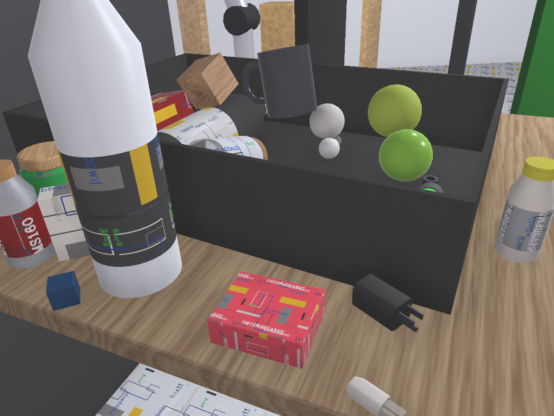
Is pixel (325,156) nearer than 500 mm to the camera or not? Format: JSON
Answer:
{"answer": false}
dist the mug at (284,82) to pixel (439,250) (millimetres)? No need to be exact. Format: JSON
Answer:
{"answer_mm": 369}
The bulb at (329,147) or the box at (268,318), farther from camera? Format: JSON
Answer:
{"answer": "bulb"}
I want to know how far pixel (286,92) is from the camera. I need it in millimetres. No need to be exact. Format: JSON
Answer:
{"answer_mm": 649}
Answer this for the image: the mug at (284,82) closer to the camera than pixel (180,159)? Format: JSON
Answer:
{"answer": false}
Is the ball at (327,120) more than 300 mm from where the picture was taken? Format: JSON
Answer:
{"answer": true}
